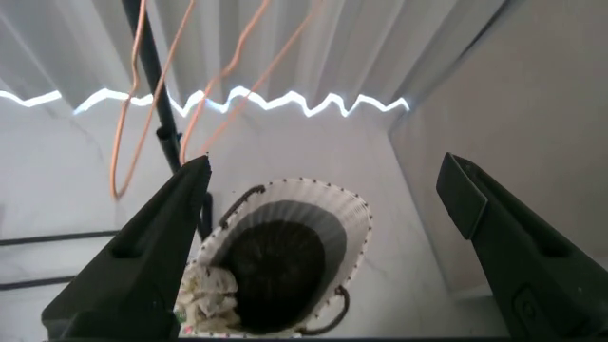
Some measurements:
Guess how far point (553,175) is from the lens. 88.8 centimeters
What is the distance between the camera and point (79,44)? 103.5 centimeters
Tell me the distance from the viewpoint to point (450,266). 123.6 centimeters
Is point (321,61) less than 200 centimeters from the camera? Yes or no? yes
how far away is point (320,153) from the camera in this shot 141.3 centimeters
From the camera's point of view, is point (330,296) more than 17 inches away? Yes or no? yes
